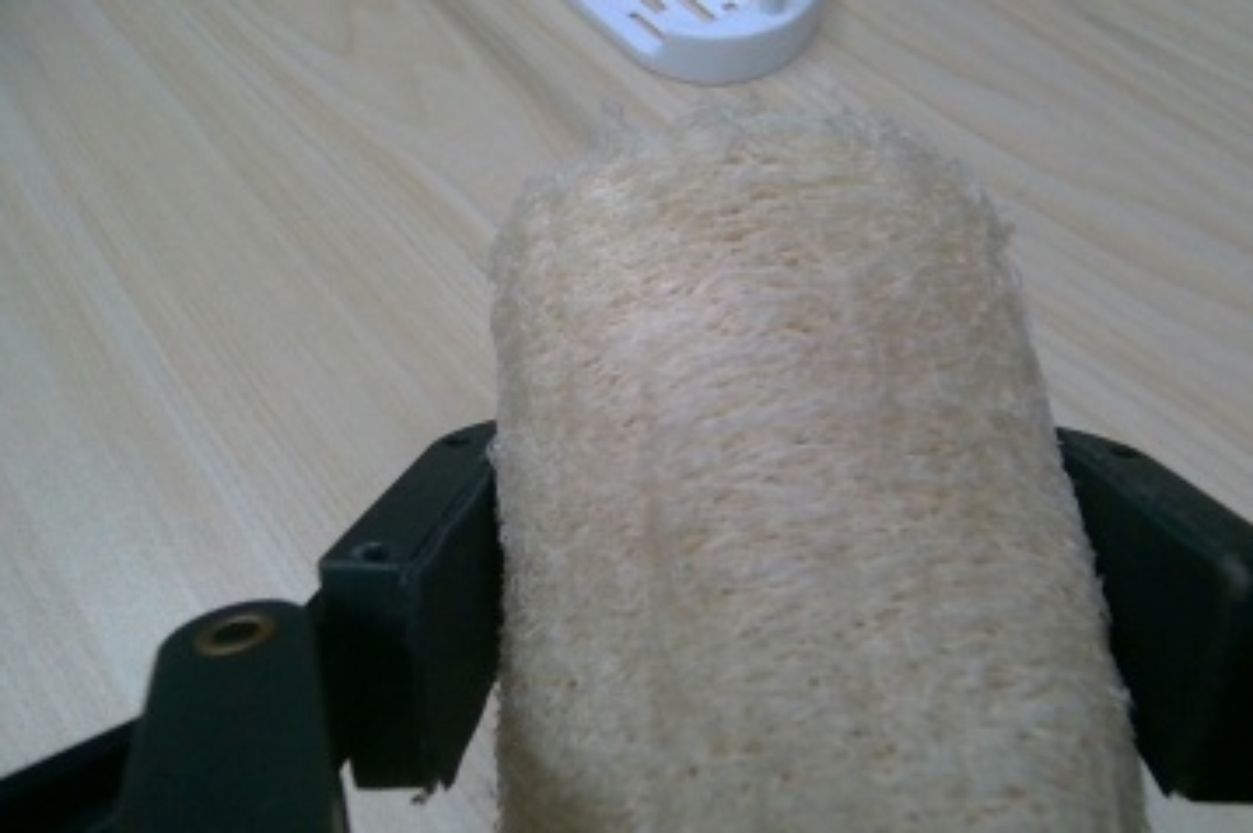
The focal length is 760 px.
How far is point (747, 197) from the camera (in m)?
0.073
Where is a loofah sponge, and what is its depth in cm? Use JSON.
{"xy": [785, 502], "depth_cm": 6.5}
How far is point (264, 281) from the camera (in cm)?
19.7
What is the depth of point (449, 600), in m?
0.071
